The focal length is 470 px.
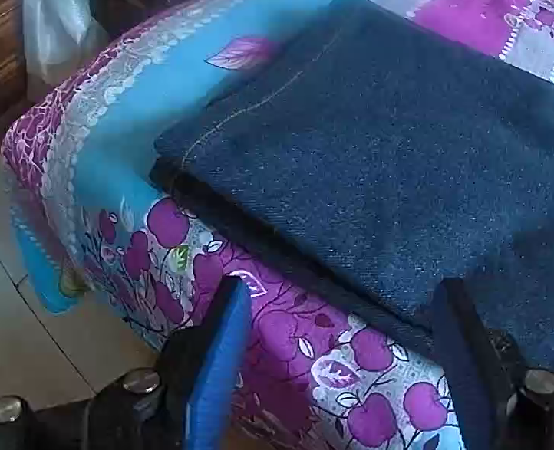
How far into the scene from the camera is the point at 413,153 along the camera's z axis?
0.816ft

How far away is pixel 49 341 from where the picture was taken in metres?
0.715

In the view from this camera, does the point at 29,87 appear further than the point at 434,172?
Yes

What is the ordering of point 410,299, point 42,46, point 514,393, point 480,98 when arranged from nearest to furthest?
1. point 514,393
2. point 410,299
3. point 480,98
4. point 42,46

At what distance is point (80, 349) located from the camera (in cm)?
70.8

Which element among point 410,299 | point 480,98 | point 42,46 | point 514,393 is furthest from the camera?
point 42,46

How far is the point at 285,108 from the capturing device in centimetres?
27.3

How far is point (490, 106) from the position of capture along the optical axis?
10.39 inches

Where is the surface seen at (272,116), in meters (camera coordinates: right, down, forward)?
(-0.003, -0.063, 0.270)

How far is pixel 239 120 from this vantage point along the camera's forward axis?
26.9 cm

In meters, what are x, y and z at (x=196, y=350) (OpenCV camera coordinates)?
(-0.017, 0.025, 0.092)

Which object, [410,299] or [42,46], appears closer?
[410,299]

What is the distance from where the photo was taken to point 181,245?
0.251 metres

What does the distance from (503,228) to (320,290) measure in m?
0.100

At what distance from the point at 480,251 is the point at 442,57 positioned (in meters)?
0.146

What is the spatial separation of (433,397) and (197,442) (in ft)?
0.484

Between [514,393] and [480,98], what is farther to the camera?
[480,98]

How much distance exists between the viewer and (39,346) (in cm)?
70.9

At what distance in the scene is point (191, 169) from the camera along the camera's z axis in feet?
0.828

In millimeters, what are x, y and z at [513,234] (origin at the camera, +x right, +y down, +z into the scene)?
(121, 7, 219)

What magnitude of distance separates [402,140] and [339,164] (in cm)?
4.0

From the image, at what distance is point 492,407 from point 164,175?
0.735 ft

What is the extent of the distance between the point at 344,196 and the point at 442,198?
52mm
